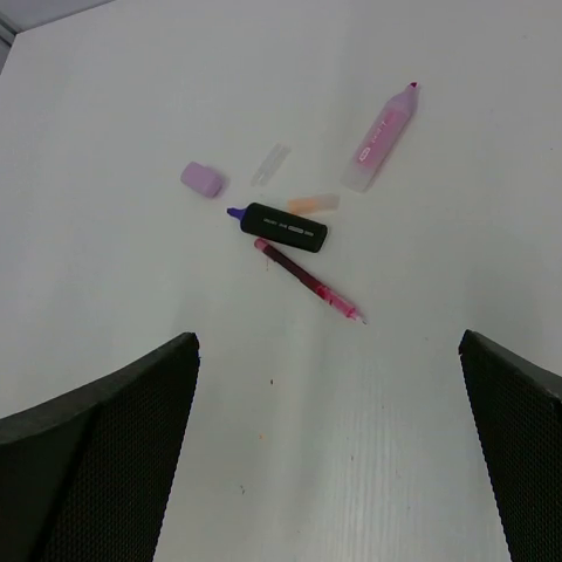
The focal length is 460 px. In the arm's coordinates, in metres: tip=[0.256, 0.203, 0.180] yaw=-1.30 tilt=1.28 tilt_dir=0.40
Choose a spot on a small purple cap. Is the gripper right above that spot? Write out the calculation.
Small purple cap: at (204, 180)
Going straight down, the gripper lands at: (431, 405)
Gap right in the image ≈ -0.186 m
Gap up in the image ≈ 0.209 m
Image right, in the arm's axes = (cos(yaw), sin(yaw)) = (cos(-1.30), sin(-1.30)) = (0.267, -0.964)
Image up, in the arm's axes = (-sin(yaw), cos(yaw)) = (0.964, 0.267)
Move = gap right · image right + gap up · image up = -0.186 · (0.267, -0.964) + 0.209 · (0.964, 0.267) = (0.152, 0.235) m
Goal = tip + move = (0.256, 0.203) + (0.152, 0.235) = (0.408, 0.438) m
Distance to move = √(0.152² + 0.235²) = 0.280 m
Lined up (within 0.02 m)? 0.280 ≥ 0.02, so no
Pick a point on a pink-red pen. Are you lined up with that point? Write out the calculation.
Pink-red pen: at (316, 286)
Going straight down, the gripper lands at: (431, 405)
Gap right in the image ≈ -0.077 m
Gap up in the image ≈ 0.091 m
Image right, in the arm's axes = (cos(yaw), sin(yaw)) = (cos(-1.30), sin(-1.30)) = (0.267, -0.964)
Image up, in the arm's axes = (-sin(yaw), cos(yaw)) = (0.964, 0.267)
Move = gap right · image right + gap up · image up = -0.077 · (0.267, -0.964) + 0.091 · (0.964, 0.267) = (0.067, 0.099) m
Goal = tip + move = (0.256, 0.203) + (0.067, 0.099) = (0.323, 0.302) m
Distance to move = √(0.067² + 0.099²) = 0.120 m
Lined up (within 0.02 m)? 0.120 ≥ 0.02, so no
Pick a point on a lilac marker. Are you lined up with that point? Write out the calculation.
Lilac marker: at (384, 134)
Going straight down, the gripper lands at: (431, 405)
Gap right in the image ≈ -0.017 m
Gap up in the image ≈ 0.218 m
Image right, in the arm's axes = (cos(yaw), sin(yaw)) = (cos(-1.30), sin(-1.30)) = (0.267, -0.964)
Image up, in the arm's axes = (-sin(yaw), cos(yaw)) = (0.964, 0.267)
Move = gap right · image right + gap up · image up = -0.017 · (0.267, -0.964) + 0.218 · (0.964, 0.267) = (0.206, 0.075) m
Goal = tip + move = (0.256, 0.203) + (0.206, 0.075) = (0.462, 0.278) m
Distance to move = √(0.206² + 0.075²) = 0.219 m
Lined up (within 0.02 m)? 0.219 ≥ 0.02, so no
